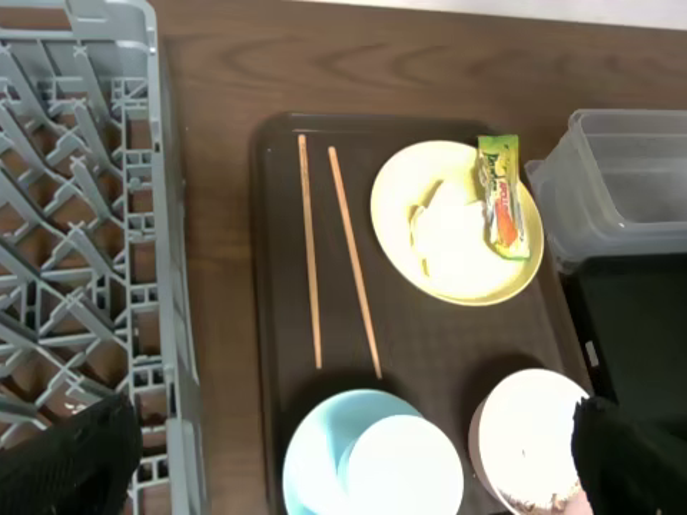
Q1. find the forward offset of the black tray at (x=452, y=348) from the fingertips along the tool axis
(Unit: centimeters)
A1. roughly 27.9 centimeters

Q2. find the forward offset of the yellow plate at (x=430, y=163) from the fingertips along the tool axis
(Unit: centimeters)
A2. roughly 42.1 centimeters

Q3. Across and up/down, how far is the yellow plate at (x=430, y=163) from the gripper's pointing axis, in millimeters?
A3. right 83 millimeters, down 56 millimeters

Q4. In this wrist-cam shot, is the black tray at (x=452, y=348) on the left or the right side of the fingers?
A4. right

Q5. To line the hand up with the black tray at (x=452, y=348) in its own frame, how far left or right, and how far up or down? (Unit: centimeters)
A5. right 9.3 centimeters, down 19.2 centimeters

